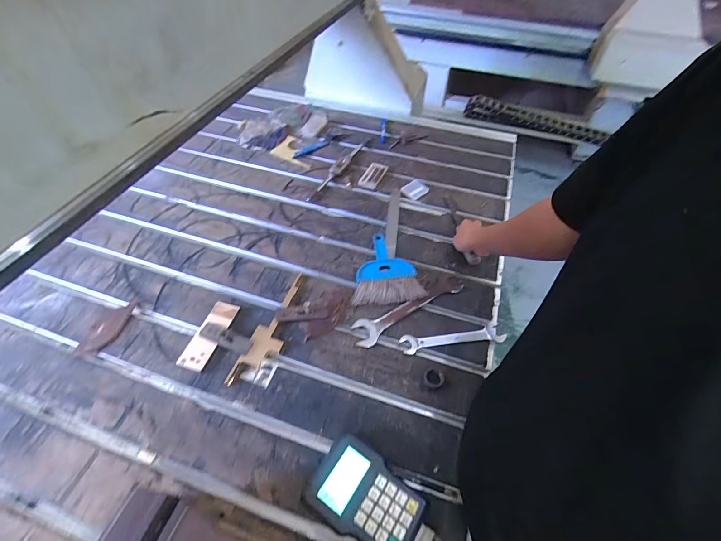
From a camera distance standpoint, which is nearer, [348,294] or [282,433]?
[282,433]

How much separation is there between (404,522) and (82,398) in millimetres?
530

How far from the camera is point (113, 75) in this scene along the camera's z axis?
370 millimetres

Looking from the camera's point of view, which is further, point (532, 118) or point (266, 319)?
point (532, 118)

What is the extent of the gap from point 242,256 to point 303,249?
132 millimetres

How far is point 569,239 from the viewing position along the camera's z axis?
0.51 metres

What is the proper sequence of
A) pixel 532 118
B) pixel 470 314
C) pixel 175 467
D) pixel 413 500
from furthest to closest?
pixel 532 118
pixel 470 314
pixel 175 467
pixel 413 500

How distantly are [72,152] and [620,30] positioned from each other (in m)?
2.15

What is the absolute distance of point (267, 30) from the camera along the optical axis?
815mm

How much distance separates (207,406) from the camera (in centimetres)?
55.1

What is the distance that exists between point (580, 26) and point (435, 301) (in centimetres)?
196.1

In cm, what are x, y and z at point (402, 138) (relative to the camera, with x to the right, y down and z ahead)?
(13.0, -40.9, 105.8)

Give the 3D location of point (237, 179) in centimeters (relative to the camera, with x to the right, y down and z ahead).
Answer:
(-32.0, -23.8, 89.3)

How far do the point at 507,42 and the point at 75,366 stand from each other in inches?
87.27

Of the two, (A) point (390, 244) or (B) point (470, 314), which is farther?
(A) point (390, 244)

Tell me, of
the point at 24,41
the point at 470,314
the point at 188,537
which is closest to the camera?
the point at 24,41

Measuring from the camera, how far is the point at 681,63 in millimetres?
1535

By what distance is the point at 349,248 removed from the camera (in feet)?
2.52

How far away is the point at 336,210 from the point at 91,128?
1.757ft

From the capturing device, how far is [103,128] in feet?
1.22

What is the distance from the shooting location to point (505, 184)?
907 mm

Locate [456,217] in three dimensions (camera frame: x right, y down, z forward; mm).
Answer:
(237, -131, 841)

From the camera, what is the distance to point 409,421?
0.54m
